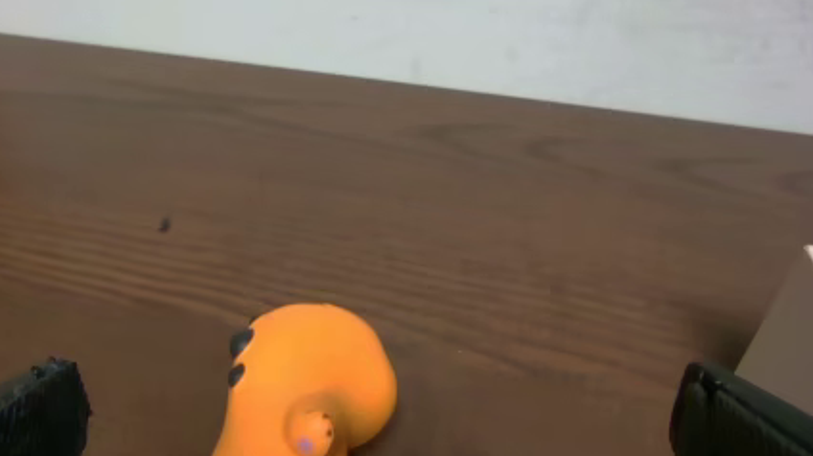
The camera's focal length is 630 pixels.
Hey, is the orange toy within 7 centimetres of your fingertips right now? Answer: no
